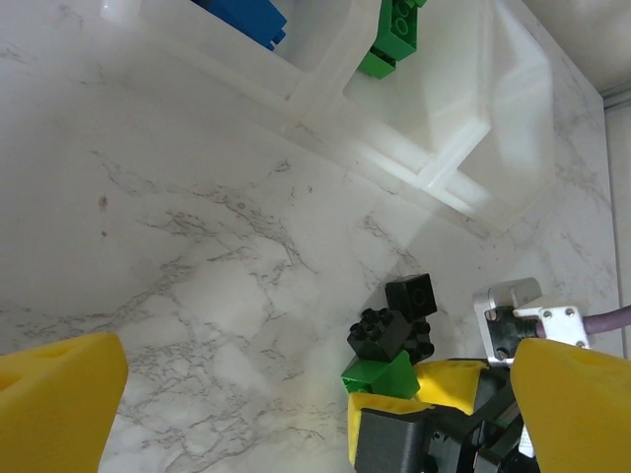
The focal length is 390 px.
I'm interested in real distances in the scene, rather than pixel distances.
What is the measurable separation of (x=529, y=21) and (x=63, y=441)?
0.724 meters

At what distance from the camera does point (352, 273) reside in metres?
0.292

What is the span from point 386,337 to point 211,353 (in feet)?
0.379

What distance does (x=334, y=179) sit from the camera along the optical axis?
11.65 inches

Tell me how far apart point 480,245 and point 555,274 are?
173 mm

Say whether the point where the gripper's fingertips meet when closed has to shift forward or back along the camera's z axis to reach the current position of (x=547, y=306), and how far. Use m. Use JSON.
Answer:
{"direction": "forward", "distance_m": 0.087}

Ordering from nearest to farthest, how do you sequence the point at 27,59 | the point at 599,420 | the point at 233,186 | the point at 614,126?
the point at 599,420
the point at 27,59
the point at 233,186
the point at 614,126

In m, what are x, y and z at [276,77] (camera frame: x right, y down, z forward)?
(-0.022, -0.092, 0.225)

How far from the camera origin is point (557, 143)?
1.862 ft

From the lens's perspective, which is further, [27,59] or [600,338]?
[600,338]

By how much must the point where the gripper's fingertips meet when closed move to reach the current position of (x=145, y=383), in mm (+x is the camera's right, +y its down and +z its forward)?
(-88, 47, 103)

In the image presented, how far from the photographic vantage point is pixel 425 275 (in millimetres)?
302

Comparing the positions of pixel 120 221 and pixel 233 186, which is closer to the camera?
pixel 120 221

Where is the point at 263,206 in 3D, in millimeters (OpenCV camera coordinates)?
(-33, -19, 256)

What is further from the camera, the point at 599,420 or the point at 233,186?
the point at 233,186

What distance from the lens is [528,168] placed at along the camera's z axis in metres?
0.362

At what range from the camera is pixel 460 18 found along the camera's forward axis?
0.320m

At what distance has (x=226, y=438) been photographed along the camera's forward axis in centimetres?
21.8

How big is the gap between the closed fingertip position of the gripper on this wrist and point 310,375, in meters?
0.174

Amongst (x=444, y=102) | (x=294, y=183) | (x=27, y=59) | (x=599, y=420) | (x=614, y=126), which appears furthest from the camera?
(x=614, y=126)

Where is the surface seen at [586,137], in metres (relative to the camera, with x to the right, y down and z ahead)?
(0.459, -0.164, 0.645)

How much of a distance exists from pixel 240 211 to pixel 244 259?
0.031 meters

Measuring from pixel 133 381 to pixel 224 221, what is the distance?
101 mm

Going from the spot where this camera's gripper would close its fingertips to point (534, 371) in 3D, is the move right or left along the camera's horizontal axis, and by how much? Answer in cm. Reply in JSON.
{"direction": "right", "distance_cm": 4.8}

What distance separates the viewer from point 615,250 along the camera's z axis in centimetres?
66.4

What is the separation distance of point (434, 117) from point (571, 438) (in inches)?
10.83

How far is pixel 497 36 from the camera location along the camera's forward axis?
0.359 metres
